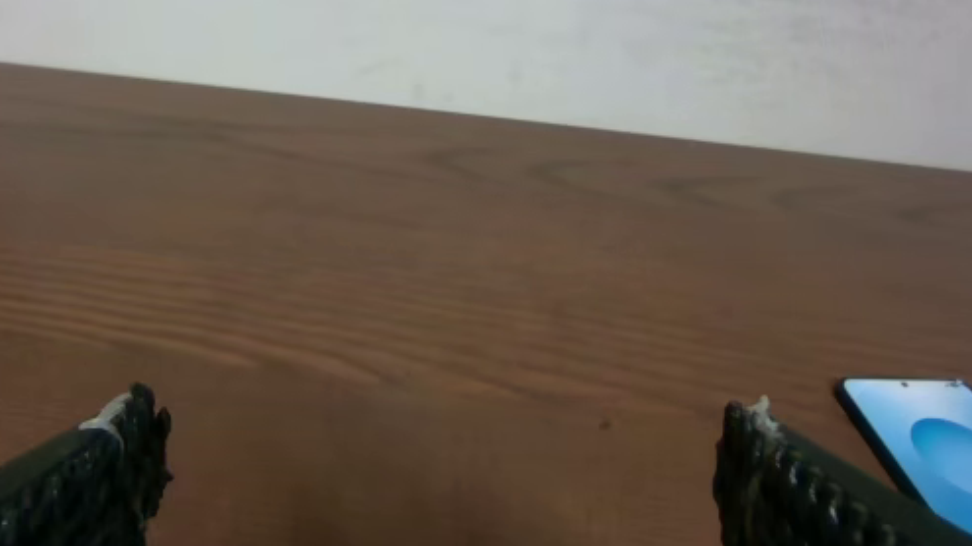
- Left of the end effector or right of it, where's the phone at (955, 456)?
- Right, as far as I can tell.
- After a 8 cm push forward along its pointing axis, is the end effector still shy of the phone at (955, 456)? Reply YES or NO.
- YES
